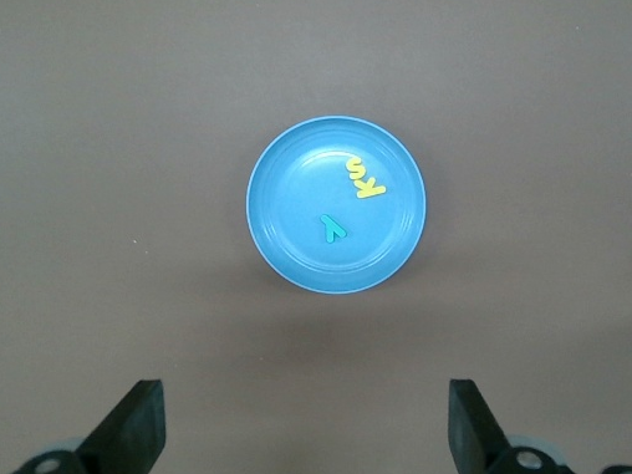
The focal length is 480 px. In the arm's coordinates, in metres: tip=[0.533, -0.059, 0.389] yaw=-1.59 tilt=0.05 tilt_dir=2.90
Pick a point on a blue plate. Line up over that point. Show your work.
Blue plate: at (297, 217)
Going straight down, the gripper lands at: (333, 215)
Gap right in the picture ~ -0.040 m
Gap up in the picture ~ -0.001 m
Picture right, in the arm's axes = (cos(yaw), sin(yaw)) = (cos(-1.59), sin(-1.59)) = (-0.019, -1.000)
Picture up, in the arm's axes = (-sin(yaw), cos(yaw)) = (1.000, -0.019)
Move = gap right * picture right + gap up * picture up = -0.040 * (-0.019, -1.000) + (-0.001) * (1.000, -0.019) = (0.000, 0.040) m
New position = tip + move = (0.533, -0.059) + (0.000, 0.040) = (0.533, -0.019) m
Length of the move = sqrt(0.000**2 + 0.040**2) = 0.040 m
Already lined up (within 0.02 m)? 0.040 >= 0.02, so no
